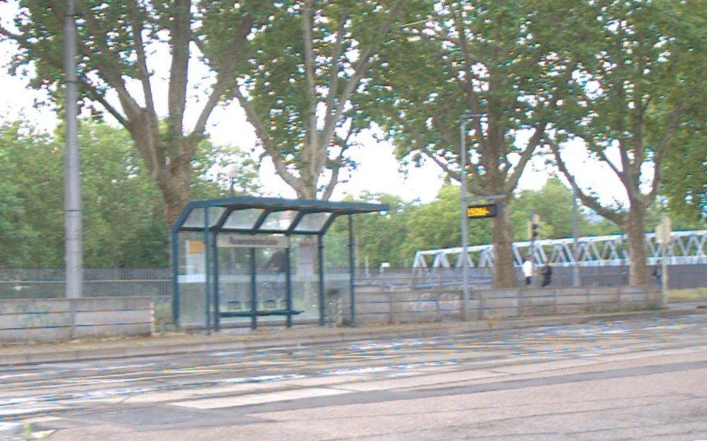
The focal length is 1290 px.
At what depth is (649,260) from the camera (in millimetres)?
54498

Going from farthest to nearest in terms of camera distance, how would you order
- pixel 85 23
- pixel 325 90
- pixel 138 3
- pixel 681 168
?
pixel 681 168 → pixel 325 90 → pixel 85 23 → pixel 138 3

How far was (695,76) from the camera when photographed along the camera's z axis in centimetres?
5615

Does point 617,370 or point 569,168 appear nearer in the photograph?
point 617,370

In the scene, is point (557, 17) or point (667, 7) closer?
point (667, 7)

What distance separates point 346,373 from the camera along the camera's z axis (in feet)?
51.1

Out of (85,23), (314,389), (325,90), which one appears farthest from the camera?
(325,90)

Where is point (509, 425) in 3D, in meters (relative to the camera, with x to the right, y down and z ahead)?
(1.32, 1.68, 11.19)

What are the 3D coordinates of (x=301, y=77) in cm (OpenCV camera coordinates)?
(-166, -425, 4079)

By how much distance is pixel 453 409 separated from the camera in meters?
12.2

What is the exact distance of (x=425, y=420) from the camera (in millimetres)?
11489

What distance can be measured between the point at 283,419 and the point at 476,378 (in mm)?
4164

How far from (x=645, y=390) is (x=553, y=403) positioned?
1.71 m

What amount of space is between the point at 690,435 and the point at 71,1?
22382 millimetres

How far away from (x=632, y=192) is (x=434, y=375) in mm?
40579

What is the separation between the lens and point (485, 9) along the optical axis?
38.6 meters

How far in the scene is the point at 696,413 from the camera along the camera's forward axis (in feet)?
40.5

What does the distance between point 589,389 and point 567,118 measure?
30.7 m

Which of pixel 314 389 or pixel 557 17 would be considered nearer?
pixel 314 389

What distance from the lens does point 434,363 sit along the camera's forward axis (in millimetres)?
17259

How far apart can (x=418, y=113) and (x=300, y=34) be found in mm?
11451

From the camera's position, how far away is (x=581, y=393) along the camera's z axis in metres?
13.7

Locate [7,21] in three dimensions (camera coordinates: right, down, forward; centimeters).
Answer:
(-880, -484, 3243)
